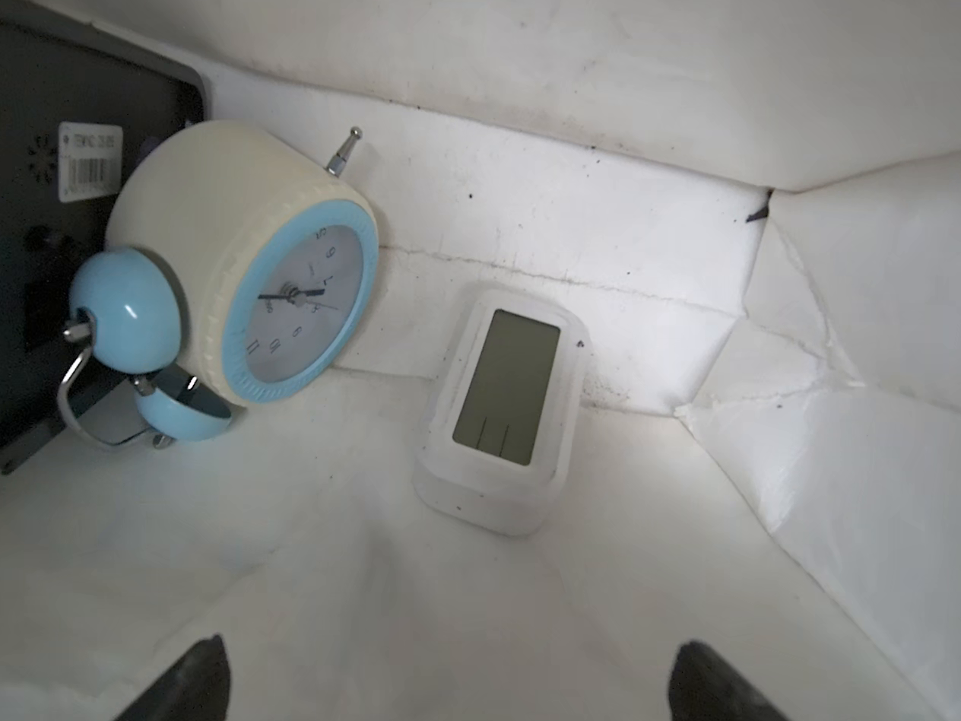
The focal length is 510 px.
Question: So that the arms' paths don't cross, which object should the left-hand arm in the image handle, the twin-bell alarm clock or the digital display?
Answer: The twin-bell alarm clock.

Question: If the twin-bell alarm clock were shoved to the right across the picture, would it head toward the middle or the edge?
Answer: The middle.

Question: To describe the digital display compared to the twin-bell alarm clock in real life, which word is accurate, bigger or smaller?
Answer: Smaller.

